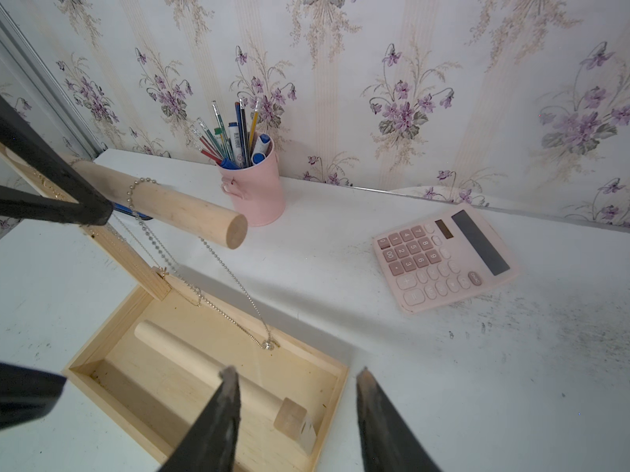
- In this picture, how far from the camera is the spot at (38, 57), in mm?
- Around 512 millimeters.
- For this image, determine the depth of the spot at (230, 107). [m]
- Around 0.483 meters.
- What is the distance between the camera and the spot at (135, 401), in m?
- Around 0.297 meters.
